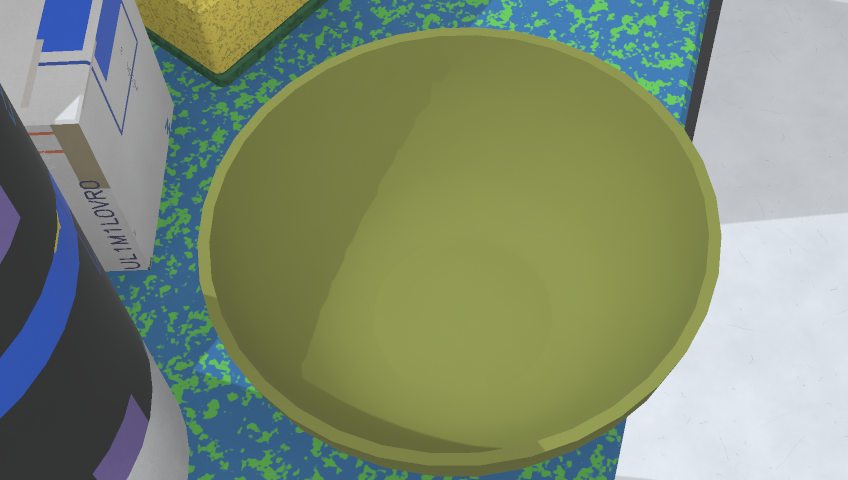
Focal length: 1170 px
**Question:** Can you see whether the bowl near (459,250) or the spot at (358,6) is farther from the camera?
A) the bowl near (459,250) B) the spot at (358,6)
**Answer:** B

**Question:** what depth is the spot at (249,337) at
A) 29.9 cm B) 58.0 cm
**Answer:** A

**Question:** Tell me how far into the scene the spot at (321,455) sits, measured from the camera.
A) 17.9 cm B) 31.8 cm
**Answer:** B

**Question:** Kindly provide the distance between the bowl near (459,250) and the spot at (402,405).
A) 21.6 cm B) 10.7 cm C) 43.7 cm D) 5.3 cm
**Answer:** D

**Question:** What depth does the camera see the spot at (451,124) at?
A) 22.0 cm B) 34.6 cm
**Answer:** B

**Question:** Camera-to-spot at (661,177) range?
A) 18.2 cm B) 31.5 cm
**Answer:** B

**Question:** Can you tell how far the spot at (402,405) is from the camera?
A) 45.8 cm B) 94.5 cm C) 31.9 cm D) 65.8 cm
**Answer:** C

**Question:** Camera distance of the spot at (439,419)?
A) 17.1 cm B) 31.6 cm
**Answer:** B

